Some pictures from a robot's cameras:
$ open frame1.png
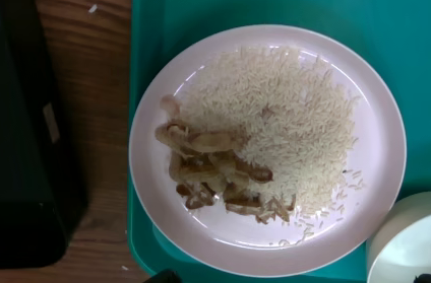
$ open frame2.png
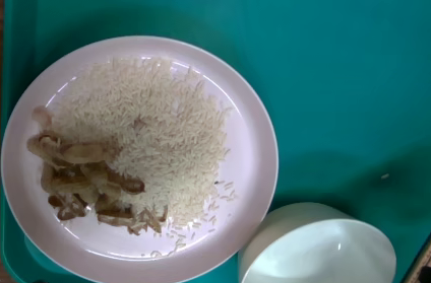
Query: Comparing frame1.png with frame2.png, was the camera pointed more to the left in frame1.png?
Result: yes
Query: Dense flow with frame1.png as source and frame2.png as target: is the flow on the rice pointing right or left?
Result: left
